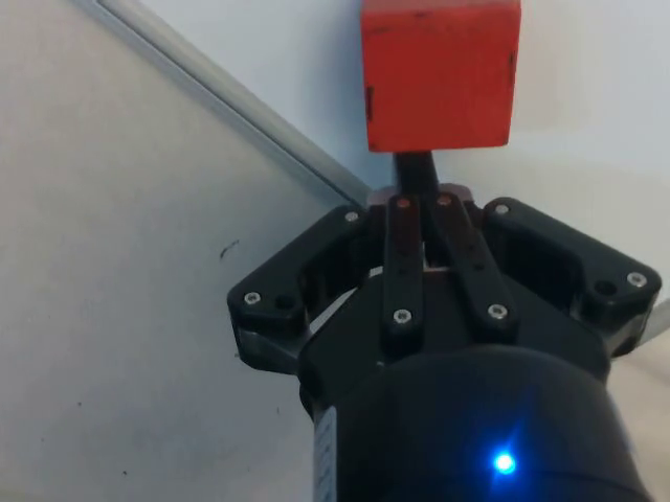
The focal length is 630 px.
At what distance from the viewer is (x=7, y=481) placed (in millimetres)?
466

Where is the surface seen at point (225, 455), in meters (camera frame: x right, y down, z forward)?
(-0.076, 0.132, 0.438)

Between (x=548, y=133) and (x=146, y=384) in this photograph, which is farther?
(x=146, y=384)

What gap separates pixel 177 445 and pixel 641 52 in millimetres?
356

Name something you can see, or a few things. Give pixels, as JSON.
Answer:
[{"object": "red cube", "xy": [440, 73]}]

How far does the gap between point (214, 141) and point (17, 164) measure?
0.099 m

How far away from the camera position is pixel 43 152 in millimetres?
307

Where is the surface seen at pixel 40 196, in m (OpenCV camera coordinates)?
(-0.148, -0.033, 0.321)

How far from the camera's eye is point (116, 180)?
0.314 metres

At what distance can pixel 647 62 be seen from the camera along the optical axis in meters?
0.260

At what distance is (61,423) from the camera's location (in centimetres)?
42.5

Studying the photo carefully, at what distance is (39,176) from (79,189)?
0.76 inches

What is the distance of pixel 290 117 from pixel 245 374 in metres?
0.176

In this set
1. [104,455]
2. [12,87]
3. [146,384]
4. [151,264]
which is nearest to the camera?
[12,87]

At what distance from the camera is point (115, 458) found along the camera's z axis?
17.49 inches

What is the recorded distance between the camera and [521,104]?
0.273 metres

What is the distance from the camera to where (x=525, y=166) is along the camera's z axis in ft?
0.956

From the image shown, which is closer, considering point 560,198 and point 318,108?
point 318,108
